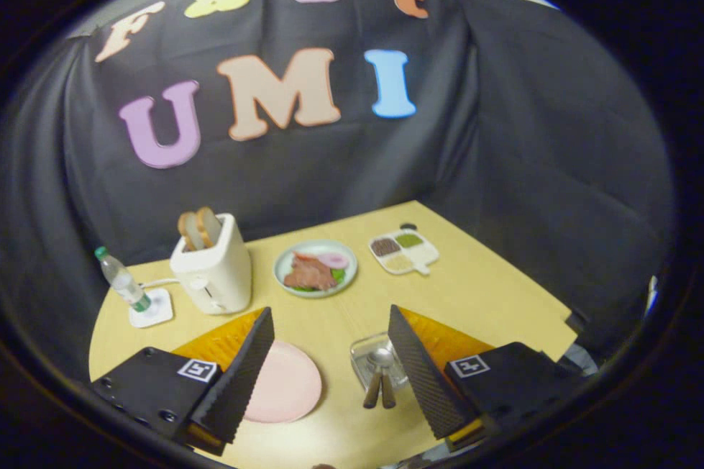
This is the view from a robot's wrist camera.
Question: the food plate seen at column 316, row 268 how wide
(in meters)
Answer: 0.201 m.

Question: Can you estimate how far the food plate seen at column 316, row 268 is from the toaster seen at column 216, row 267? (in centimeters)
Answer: 22.5 cm.

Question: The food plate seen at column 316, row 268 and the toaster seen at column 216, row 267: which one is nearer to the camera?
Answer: The toaster.

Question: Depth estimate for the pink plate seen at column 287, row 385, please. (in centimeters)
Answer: 28.6 cm.

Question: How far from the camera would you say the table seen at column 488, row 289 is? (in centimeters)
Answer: 44.5 cm.

